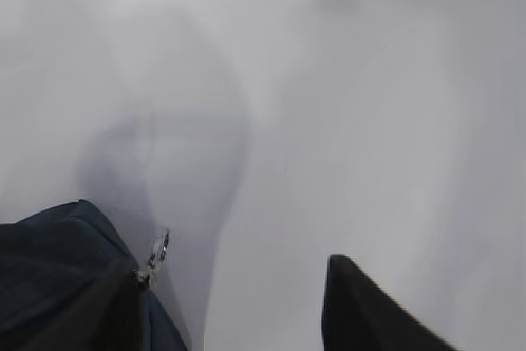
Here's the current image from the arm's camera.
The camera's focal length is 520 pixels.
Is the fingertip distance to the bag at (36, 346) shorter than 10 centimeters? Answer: yes
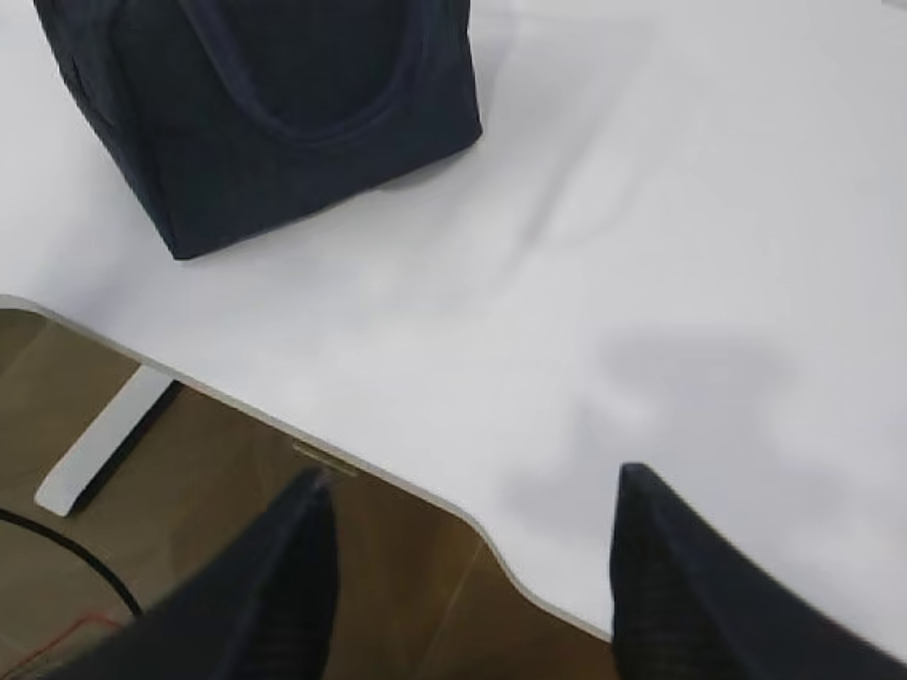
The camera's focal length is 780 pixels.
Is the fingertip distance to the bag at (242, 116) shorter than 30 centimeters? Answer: no
